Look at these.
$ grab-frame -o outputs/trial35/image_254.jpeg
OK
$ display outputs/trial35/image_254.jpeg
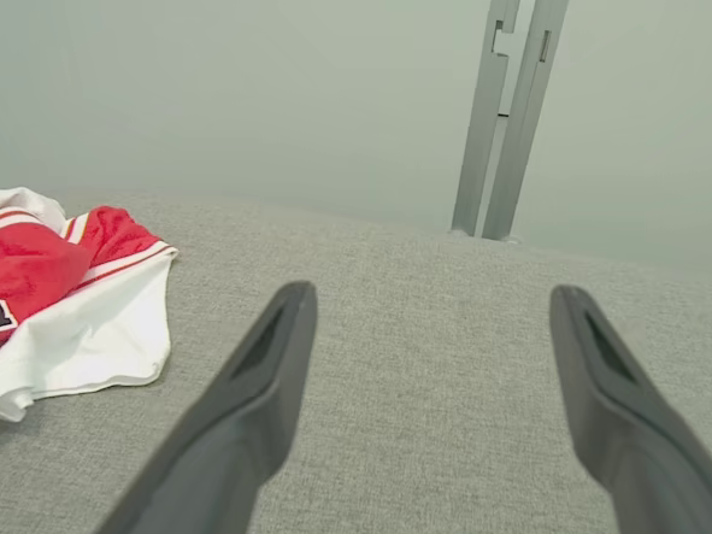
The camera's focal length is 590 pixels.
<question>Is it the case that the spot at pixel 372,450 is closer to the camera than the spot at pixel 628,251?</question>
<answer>yes</answer>
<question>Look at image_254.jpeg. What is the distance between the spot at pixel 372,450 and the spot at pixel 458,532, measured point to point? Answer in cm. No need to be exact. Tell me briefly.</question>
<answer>Looks like 5 cm.</answer>
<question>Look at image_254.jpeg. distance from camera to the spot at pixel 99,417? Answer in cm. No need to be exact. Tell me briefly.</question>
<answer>Somewhere near 27 cm.</answer>
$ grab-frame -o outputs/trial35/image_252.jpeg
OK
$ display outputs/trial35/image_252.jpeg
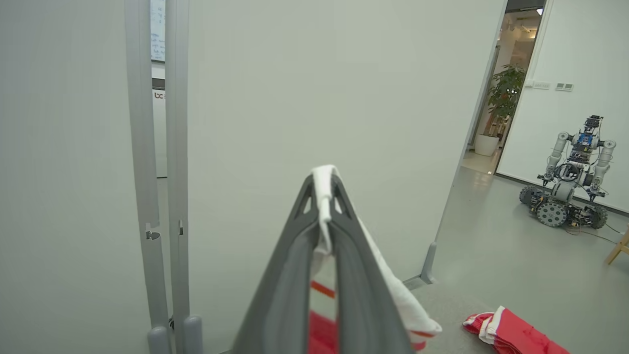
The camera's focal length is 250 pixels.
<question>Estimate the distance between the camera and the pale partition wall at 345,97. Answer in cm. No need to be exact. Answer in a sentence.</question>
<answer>The camera is 61 cm from the pale partition wall at 345,97.</answer>
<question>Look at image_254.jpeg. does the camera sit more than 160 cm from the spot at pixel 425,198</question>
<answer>no</answer>
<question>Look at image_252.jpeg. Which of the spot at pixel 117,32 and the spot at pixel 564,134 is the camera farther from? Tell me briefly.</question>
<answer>The more distant is the spot at pixel 564,134.</answer>
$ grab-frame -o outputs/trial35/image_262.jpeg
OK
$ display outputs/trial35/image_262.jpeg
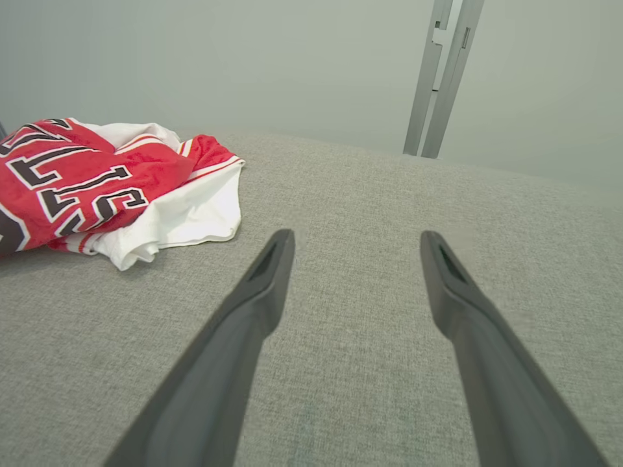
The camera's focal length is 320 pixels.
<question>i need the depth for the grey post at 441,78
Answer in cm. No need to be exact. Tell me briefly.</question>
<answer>I'd estimate 58 cm.</answer>
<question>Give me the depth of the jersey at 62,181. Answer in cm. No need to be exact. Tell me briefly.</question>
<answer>Close to 24 cm.</answer>
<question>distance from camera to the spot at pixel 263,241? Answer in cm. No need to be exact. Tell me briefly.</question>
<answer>25 cm, roughly.</answer>
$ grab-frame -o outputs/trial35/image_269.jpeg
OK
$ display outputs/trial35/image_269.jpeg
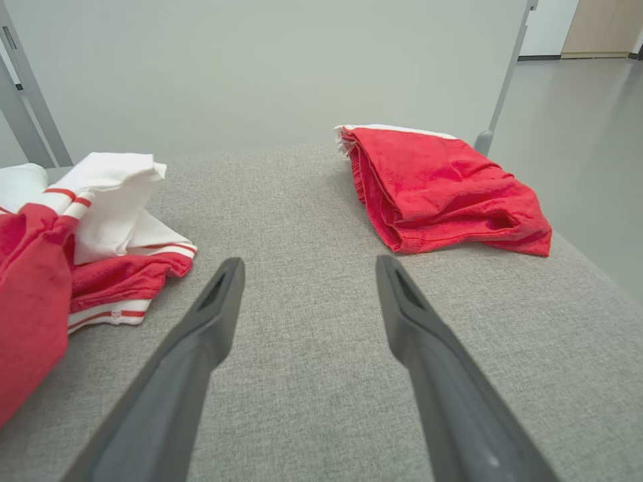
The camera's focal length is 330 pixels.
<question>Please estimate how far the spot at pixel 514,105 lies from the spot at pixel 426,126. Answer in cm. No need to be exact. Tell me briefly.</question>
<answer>Around 202 cm.</answer>
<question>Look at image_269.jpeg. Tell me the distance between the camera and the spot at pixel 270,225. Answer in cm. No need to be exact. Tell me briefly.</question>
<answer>That's 28 cm.</answer>
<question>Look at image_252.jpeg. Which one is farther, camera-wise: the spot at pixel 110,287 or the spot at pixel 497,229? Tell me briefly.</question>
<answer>The spot at pixel 497,229 is farther.</answer>
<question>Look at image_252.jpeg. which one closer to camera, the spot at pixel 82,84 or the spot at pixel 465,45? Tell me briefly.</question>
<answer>Pretty sure it's the spot at pixel 82,84.</answer>
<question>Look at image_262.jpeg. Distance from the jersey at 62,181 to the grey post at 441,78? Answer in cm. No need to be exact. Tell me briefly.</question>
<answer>roughly 61 cm</answer>
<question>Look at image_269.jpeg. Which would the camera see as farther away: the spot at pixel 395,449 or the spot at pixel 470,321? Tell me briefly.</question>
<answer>That would be the spot at pixel 470,321.</answer>
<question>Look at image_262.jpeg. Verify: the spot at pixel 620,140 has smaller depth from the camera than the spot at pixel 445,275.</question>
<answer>no</answer>
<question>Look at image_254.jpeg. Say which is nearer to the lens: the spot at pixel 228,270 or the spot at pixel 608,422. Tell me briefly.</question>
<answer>The spot at pixel 608,422 is closer.</answer>
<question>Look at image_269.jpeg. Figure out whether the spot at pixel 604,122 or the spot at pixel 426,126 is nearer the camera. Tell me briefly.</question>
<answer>The spot at pixel 426,126 is closer to the camera.</answer>
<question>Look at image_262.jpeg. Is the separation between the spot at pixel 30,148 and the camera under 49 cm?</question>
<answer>yes</answer>
